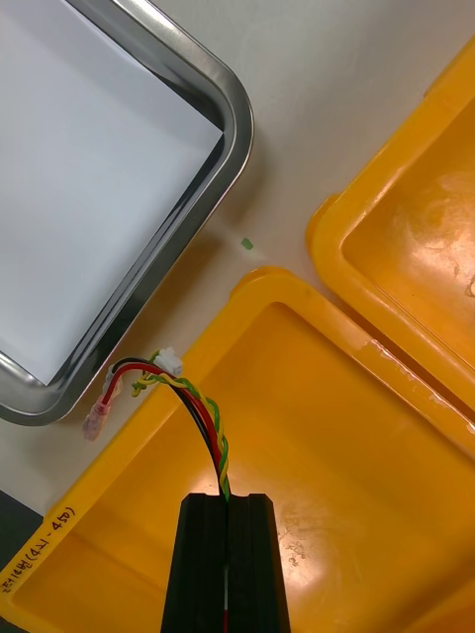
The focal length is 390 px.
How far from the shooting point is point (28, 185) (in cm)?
24.4

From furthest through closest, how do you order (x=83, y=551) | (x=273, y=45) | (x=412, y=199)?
(x=83, y=551) > (x=412, y=199) > (x=273, y=45)

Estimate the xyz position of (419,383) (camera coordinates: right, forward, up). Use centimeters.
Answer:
(10.2, 20.8, -3.6)

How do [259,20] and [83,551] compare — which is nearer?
[259,20]

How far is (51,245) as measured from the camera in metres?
0.26

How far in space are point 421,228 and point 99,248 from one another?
207mm

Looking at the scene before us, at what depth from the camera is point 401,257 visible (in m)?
0.25

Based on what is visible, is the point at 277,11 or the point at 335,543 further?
the point at 335,543

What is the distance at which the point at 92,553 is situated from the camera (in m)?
0.33

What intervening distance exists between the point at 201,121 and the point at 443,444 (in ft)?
0.93

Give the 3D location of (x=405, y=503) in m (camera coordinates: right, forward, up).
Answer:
(0.141, 0.309, -0.150)

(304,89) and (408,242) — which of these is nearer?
(304,89)

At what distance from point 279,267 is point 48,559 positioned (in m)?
0.28

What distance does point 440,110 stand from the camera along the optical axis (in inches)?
6.59

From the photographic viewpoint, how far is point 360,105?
0.750 feet

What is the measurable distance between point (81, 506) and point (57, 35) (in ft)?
0.91

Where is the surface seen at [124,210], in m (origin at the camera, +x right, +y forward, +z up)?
(-0.066, 0.247, 0.067)

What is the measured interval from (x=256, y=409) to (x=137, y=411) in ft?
0.33

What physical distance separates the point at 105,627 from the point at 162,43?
15.56 inches

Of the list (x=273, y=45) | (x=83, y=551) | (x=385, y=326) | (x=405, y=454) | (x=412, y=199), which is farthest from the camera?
(x=83, y=551)

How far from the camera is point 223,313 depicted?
19.8 centimetres

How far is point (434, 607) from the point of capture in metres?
0.34

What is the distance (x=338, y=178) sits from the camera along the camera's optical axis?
24.1 centimetres
